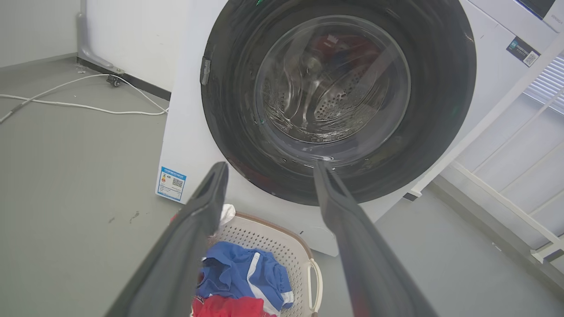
camera distance: the spot at pixel (454, 276) less than the spot at pixel (213, 72)? Return a boolean.
false

How far does the spot at pixel (129, 52) lie from the point of view of this shot? [metres] Answer in a sentence.
The range from the camera to the spot at pixel (129, 52) is 0.988 m.

Find out if the spot at pixel (79, 86) is farther than 2 m from the camera
Return a boolean.
false

For this image, determine the depth of the spot at pixel (518, 105). [metres] Answer in a sentence.
The camera's distance to the spot at pixel (518, 105) comes out to 1.312 m.

What depth does the camera see the spot at pixel (325, 111) at? [metres] Answer in a sentence.
The z-distance from the camera to the spot at pixel (325, 111) is 0.492 m.

how far apart the spot at pixel (518, 105) and the spot at pixel (213, 72)
[metres] Answer in a sentence.
distance from the spot at pixel (518, 105) to the spot at pixel (213, 72) is roughly 1.909 m

Does the gap between the lens and the spot at pixel (412, 172) exceed 0.2 m? Return a boolean.
true

